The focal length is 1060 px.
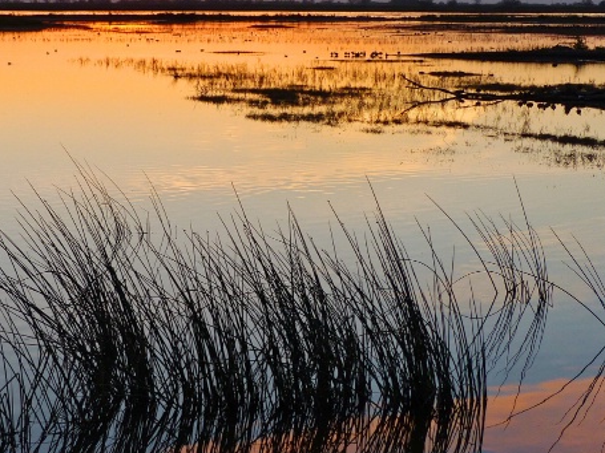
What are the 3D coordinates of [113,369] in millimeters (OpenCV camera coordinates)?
(-1284, 978, 7131)

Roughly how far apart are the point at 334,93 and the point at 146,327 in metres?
22.4

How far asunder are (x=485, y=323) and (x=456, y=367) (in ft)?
6.14

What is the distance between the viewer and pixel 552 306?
1013 cm

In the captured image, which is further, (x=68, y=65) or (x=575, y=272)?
(x=68, y=65)

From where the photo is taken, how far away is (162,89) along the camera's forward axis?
31.7 m

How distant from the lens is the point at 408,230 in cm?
1327

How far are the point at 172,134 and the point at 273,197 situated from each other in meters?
7.03

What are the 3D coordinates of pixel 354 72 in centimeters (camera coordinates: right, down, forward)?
(183, -547, 3789)

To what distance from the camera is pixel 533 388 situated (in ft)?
26.4

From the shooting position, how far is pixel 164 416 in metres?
7.05

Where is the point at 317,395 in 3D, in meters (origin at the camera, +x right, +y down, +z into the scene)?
(0.10, 1.14, 7.15)

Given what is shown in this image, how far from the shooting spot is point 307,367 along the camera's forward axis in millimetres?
7134

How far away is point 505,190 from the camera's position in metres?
16.2

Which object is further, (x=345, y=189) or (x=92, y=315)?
(x=345, y=189)

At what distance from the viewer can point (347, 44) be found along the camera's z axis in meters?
57.1

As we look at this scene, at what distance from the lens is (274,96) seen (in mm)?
29413

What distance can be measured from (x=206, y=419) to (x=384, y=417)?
119 cm

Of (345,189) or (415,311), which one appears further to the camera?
(345,189)

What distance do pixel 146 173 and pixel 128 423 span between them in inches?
423

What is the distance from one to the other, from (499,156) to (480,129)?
3.91 metres

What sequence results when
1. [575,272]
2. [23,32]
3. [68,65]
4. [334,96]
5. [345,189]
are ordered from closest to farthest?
[575,272] < [345,189] < [334,96] < [68,65] < [23,32]

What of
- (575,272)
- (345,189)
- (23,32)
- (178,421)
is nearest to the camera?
(178,421)
